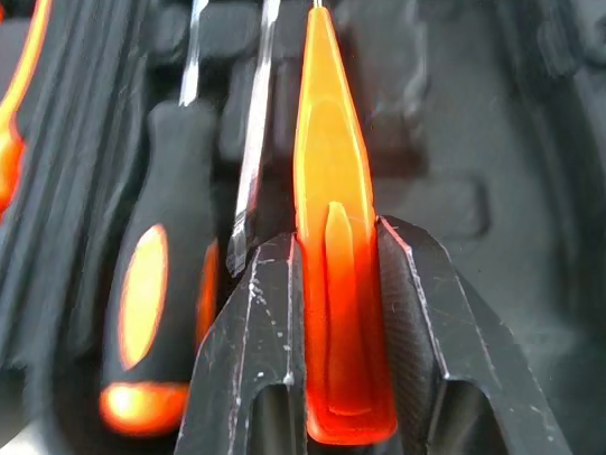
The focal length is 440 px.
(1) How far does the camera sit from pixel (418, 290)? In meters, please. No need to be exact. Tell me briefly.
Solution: Pixel (418, 290) lies at roughly 0.07 m from the camera.
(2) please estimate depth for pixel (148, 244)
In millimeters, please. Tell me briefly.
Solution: From the lens, pixel (148, 244) is about 102 mm away.
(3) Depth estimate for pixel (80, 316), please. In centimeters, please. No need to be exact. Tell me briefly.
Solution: The distance between the lens and pixel (80, 316) is 10 cm.
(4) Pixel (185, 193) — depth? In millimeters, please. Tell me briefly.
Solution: From where the picture was taken, pixel (185, 193) is about 108 mm away.
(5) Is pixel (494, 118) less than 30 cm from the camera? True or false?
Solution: true
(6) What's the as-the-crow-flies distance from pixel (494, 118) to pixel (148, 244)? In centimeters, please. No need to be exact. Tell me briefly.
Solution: The segment joining pixel (494, 118) and pixel (148, 244) has a length of 10 cm.
